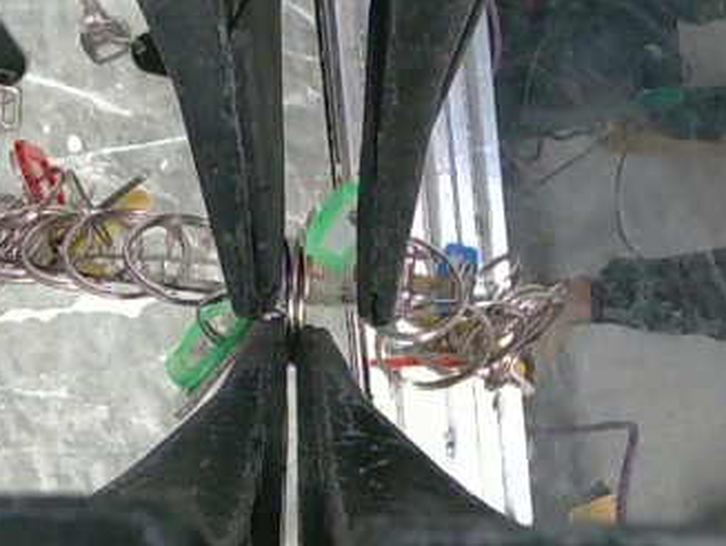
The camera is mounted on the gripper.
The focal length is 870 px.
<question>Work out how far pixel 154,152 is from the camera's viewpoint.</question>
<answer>44 cm</answer>
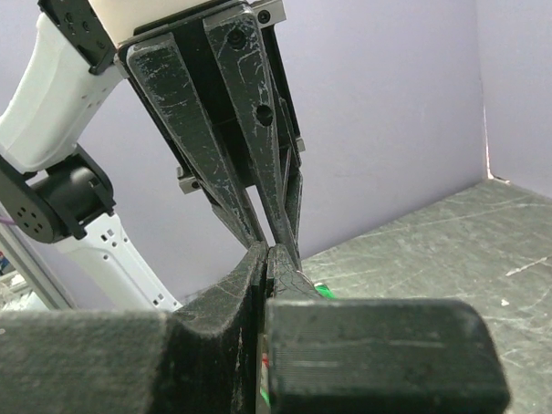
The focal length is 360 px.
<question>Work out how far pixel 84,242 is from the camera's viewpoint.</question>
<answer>40 cm</answer>
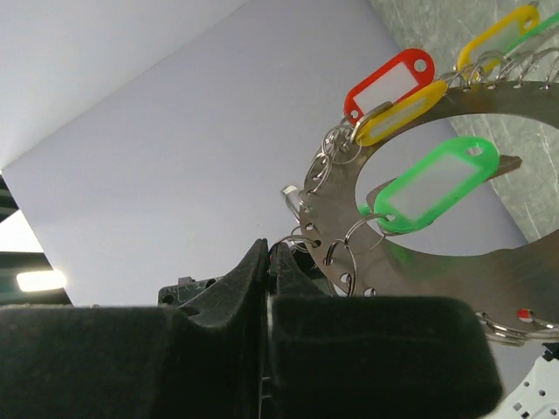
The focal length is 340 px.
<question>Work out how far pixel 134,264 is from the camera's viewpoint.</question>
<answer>75 cm</answer>
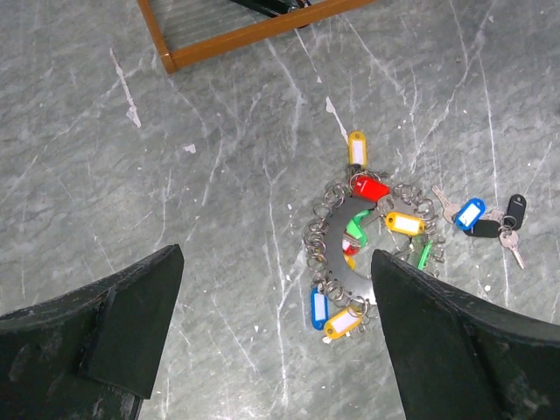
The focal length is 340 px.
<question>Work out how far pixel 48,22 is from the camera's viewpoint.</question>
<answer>41 cm</answer>
